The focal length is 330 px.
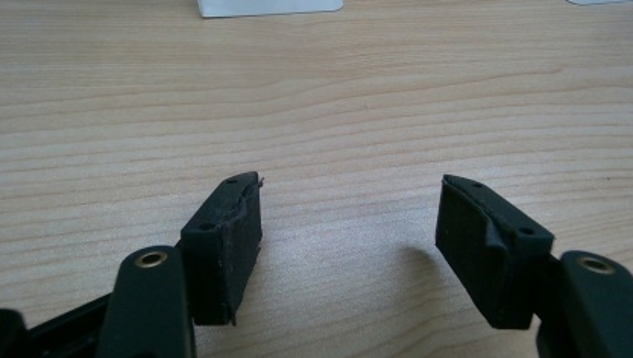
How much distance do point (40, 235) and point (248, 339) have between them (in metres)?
0.073

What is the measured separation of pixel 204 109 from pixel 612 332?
0.455 feet

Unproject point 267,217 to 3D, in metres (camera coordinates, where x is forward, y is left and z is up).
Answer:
(0.113, 0.017, -0.013)

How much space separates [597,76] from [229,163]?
20.3 cm

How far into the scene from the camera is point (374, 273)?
104 millimetres

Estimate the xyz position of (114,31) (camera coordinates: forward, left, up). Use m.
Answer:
(0.166, 0.102, 0.075)

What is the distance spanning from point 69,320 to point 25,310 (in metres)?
0.048

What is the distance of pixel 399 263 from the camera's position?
0.107m

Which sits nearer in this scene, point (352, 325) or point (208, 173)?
point (352, 325)

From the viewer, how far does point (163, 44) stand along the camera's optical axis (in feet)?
0.533

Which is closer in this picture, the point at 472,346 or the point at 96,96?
the point at 472,346

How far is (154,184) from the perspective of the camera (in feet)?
0.381

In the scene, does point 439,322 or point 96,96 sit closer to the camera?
point 439,322

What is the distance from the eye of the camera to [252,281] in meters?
0.099

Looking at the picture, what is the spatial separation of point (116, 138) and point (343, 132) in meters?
0.089

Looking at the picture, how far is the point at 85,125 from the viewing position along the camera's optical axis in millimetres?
129

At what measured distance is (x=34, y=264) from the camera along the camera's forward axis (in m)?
0.096

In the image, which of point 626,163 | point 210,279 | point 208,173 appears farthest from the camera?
point 626,163

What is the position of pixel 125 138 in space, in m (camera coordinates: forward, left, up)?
(0.126, 0.074, 0.015)

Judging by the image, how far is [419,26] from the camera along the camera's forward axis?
195 mm

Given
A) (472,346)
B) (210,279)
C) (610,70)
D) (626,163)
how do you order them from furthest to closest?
(610,70) → (626,163) → (472,346) → (210,279)

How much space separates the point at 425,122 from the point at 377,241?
6.6cm

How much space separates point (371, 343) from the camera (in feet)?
0.302
